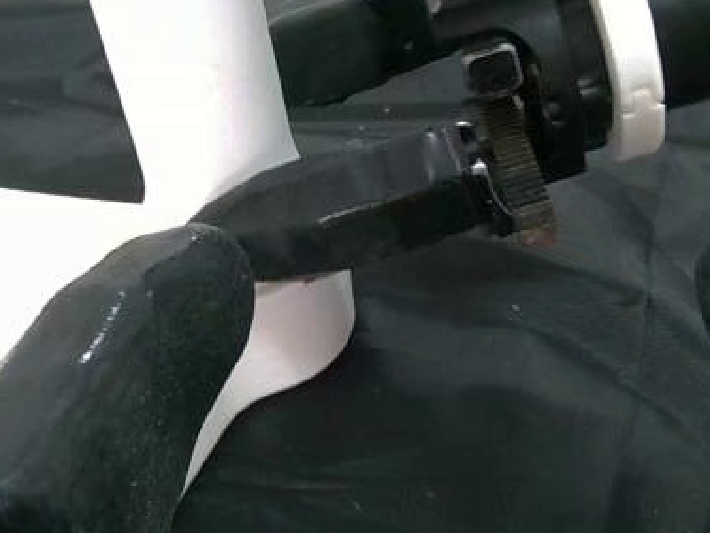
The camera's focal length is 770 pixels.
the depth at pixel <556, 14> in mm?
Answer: 158 mm
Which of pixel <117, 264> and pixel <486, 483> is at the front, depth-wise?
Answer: pixel <117, 264>
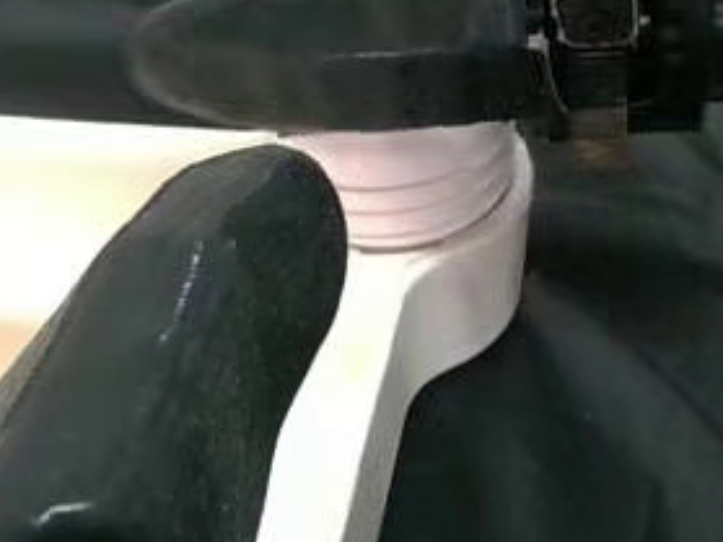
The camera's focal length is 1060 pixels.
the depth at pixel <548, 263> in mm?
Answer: 255 mm
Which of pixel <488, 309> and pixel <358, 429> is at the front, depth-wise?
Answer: pixel <358, 429>
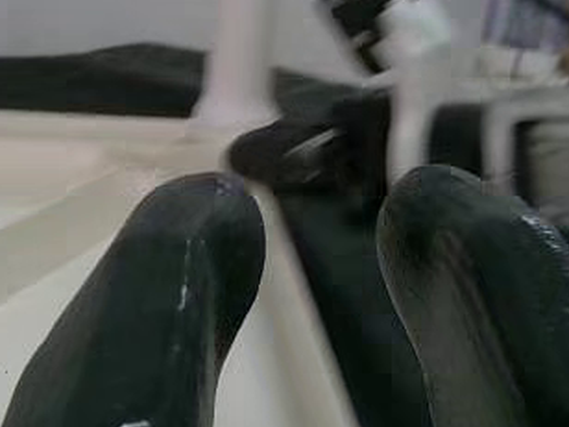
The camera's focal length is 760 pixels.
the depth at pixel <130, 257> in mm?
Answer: 71 mm
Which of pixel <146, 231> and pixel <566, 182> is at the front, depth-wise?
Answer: pixel <146, 231>
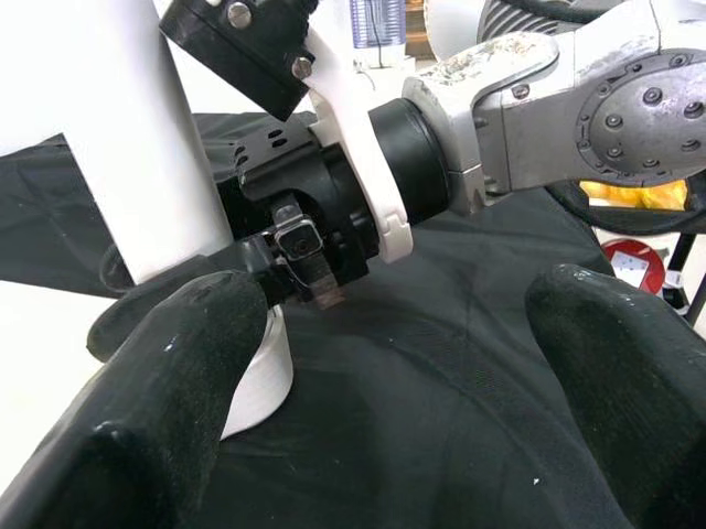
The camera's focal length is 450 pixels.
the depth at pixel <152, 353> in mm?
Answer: 65 mm
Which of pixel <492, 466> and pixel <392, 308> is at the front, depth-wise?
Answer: pixel <492, 466>
